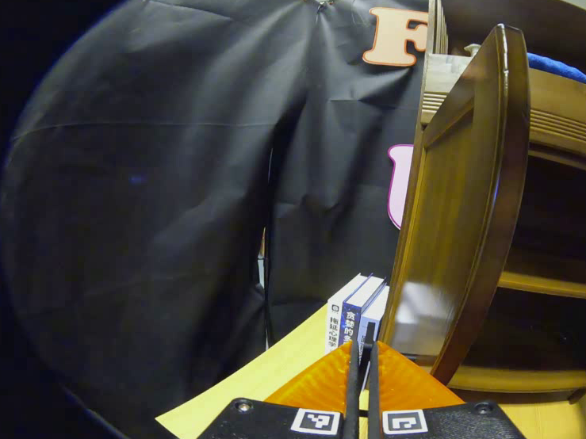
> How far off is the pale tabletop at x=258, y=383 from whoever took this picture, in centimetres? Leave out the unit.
46.0
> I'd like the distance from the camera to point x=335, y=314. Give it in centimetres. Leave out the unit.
44.2
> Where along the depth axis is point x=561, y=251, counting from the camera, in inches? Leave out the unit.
13.8
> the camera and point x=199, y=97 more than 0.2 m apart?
Yes.
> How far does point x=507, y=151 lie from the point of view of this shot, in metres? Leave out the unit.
0.079
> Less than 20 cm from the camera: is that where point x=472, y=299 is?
Yes.
